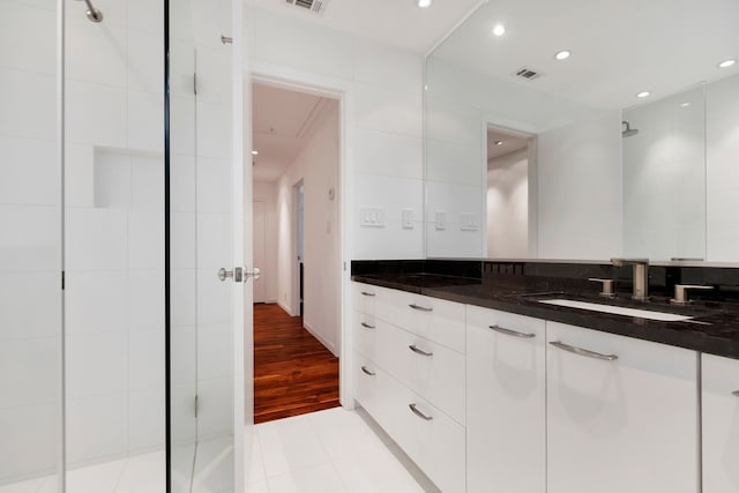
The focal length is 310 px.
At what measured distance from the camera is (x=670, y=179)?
1083 millimetres

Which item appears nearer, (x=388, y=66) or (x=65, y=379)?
(x=65, y=379)

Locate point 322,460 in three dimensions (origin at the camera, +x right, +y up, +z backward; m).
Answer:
(-0.23, -1.05, -1.53)

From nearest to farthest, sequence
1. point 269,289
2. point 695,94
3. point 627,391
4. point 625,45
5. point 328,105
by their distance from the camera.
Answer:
point 627,391 < point 695,94 < point 625,45 < point 328,105 < point 269,289

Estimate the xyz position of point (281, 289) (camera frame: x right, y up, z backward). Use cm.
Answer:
(-172, -83, -605)

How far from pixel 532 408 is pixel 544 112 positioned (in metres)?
1.36

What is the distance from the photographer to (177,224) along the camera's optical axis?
98cm

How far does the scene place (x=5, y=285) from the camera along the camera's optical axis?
1.10 meters

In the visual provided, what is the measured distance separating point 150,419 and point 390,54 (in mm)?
2610

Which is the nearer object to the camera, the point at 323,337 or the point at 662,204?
the point at 662,204

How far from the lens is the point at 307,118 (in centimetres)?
338

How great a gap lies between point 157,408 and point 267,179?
532 cm

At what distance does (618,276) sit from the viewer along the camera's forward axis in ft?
4.00

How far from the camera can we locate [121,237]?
144 centimetres

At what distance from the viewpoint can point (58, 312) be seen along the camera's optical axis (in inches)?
48.4

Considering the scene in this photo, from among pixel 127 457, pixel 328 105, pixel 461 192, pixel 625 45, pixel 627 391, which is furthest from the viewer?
pixel 328 105

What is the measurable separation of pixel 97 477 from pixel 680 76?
2.76 m

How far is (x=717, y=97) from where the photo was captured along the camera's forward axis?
97 centimetres

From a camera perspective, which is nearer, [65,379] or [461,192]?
[65,379]

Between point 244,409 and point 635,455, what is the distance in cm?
114

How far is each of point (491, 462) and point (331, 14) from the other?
7.78ft

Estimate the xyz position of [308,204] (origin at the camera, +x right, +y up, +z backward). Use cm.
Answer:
(-79, 54, -405)

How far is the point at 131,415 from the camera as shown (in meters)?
1.47
